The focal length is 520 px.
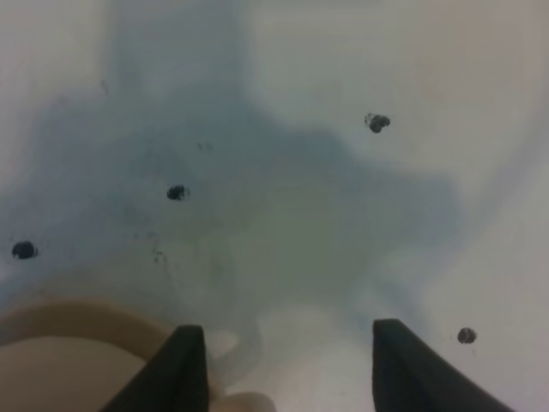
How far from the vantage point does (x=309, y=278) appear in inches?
7.51

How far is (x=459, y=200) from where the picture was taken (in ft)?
0.641

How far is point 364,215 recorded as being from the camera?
19.3 centimetres

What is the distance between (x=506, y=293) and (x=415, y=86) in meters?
0.084

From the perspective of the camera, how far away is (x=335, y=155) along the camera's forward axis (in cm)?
19.2

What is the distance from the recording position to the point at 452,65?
0.642ft

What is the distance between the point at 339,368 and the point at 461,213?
0.073 metres

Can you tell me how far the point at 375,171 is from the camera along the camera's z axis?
193 millimetres

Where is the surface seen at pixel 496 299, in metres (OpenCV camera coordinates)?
(0.082, 0.035, 0.196)

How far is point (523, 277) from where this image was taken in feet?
0.645

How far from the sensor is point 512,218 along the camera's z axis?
19.7 cm

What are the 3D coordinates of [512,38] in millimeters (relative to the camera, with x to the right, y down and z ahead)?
(89, -62, 197)

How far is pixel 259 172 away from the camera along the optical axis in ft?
0.625

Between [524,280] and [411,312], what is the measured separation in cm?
4.4

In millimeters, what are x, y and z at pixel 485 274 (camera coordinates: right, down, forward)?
(79, 26, 195)

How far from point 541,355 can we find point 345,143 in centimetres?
10.8

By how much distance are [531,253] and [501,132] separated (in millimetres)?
47
